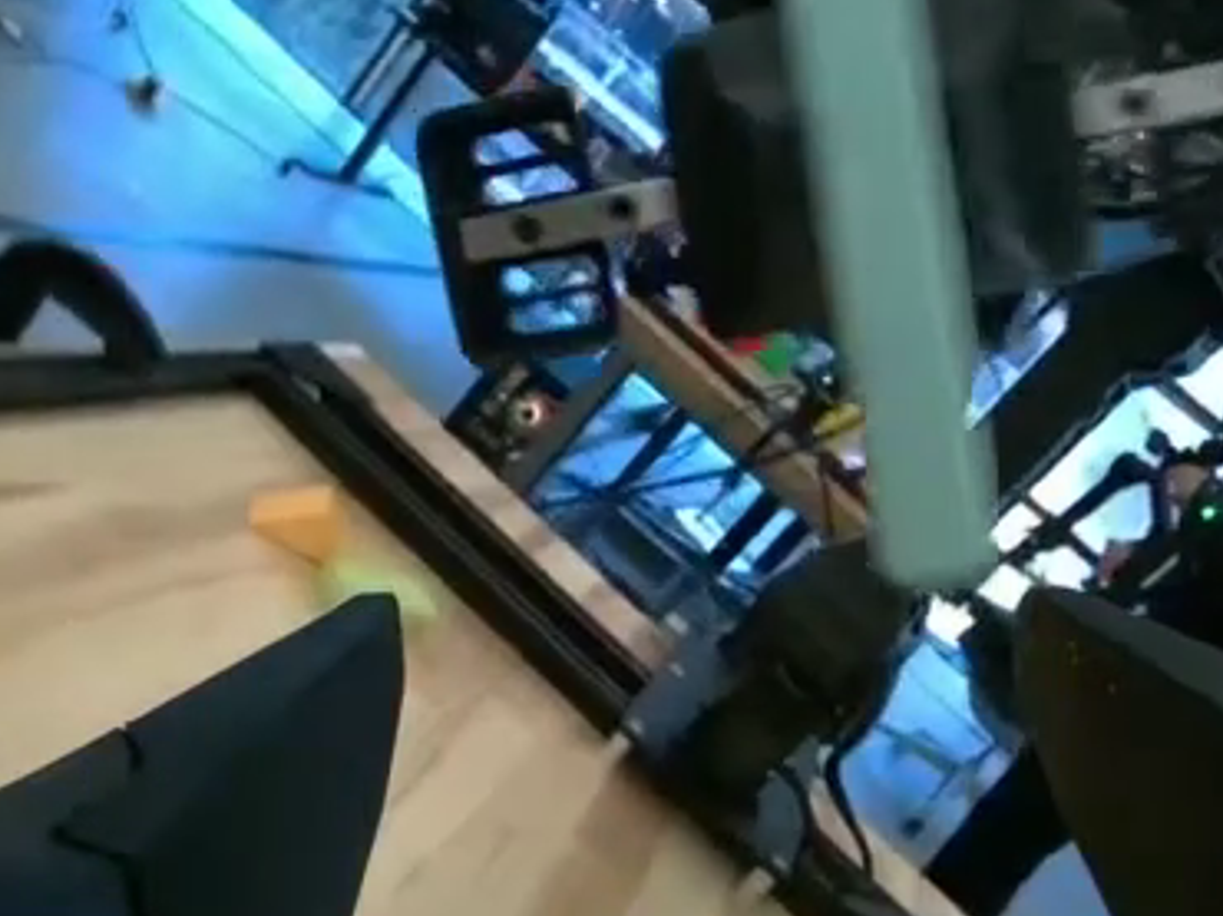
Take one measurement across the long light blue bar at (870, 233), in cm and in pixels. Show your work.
Physical size ~ 1.8 cm
Edges: (822, 241), (959, 220)
Apparent size = sqrt((959 - 822)**2 + (241 - 220)**2) = 139 px
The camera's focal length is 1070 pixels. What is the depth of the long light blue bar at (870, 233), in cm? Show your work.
Depth = focal length * physical size / apparent size = 1070 * 1.8 / 139 = 13.9 cm
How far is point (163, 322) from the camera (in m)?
2.63
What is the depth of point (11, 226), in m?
2.57
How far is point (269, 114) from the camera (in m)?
4.67
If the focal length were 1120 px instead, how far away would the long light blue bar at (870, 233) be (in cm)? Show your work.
Depth = focal length * physical size / apparent size = 1120 * 1.8 / 139 = 14.5 cm
